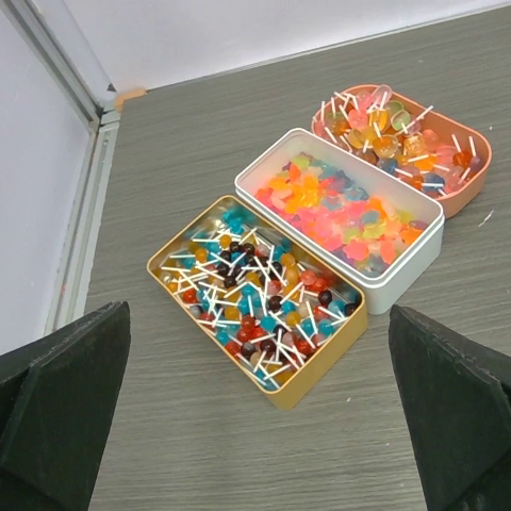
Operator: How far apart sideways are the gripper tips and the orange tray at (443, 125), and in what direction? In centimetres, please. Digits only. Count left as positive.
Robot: -18.5
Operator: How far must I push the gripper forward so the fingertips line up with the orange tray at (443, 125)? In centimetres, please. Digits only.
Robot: 32.5
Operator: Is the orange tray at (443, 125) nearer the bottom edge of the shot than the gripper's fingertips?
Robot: no
